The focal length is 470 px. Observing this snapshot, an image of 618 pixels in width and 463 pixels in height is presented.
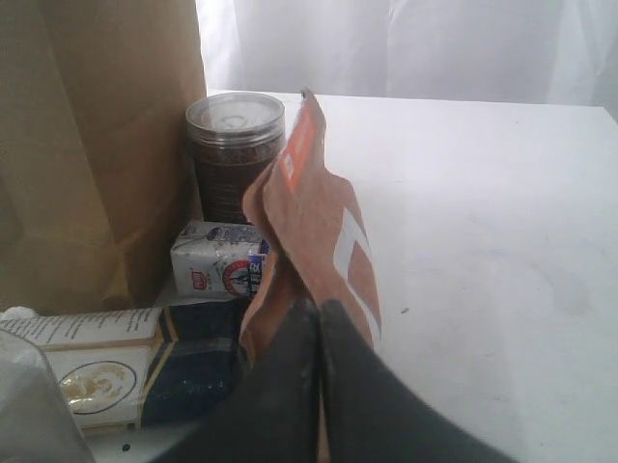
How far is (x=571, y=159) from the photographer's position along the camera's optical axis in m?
0.57

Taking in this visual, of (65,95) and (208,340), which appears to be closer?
(65,95)

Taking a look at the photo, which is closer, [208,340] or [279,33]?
[208,340]

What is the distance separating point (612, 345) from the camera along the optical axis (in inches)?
13.15

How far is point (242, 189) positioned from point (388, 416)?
1.011 feet

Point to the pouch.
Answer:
[314, 221]

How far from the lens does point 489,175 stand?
542mm

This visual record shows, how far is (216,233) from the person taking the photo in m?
0.36

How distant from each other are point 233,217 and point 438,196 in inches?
9.24

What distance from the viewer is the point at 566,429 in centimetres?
28.2

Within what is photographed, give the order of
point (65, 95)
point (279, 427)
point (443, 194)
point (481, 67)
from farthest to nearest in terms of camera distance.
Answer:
point (481, 67)
point (443, 194)
point (65, 95)
point (279, 427)

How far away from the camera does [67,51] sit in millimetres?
253

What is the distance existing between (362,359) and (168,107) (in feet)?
1.04

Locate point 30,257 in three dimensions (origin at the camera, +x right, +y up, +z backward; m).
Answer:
(-0.195, -0.032, -0.337)

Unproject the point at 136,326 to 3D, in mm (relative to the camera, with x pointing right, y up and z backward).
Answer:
(-111, -74, -312)

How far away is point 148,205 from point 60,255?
0.07 metres

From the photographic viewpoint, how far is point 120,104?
0.29 metres

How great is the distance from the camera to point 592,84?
28.95 inches
